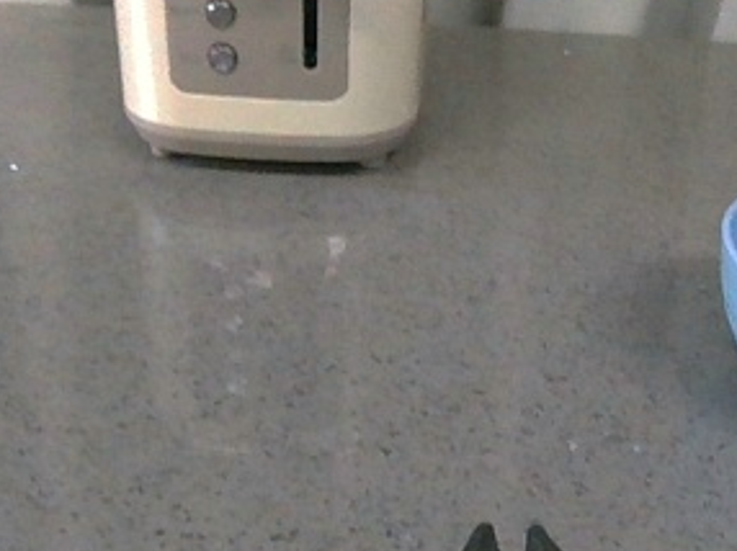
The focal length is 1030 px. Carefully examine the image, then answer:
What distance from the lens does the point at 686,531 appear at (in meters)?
0.309

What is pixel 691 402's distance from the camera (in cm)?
36.8

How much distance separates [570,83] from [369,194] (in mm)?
223

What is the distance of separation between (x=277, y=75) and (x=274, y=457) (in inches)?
8.52

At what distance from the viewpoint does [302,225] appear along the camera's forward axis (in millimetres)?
480

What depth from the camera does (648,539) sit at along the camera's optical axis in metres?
0.307

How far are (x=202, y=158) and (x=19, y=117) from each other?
12.1 cm

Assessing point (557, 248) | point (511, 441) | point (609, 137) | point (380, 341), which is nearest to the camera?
point (511, 441)

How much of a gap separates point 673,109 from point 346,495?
41.4 cm

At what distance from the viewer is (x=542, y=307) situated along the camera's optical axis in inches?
16.67

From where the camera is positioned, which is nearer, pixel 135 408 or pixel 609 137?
pixel 135 408

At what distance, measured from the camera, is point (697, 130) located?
612mm

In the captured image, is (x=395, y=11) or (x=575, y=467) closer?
(x=575, y=467)

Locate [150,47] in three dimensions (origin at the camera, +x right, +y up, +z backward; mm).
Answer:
(-101, 105, -490)

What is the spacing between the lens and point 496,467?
1.096 ft

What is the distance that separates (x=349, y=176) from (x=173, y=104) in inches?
3.67

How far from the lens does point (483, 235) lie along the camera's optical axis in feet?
1.568

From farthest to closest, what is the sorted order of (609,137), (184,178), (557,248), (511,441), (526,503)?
(609,137) → (184,178) → (557,248) → (511,441) → (526,503)

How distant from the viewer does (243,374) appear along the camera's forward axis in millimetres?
376

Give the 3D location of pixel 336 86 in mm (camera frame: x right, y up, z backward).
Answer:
(-15, 88, -493)

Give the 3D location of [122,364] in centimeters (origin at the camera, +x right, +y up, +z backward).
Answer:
(-9.0, -3.3, -38.0)

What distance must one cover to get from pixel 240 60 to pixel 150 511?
245 millimetres
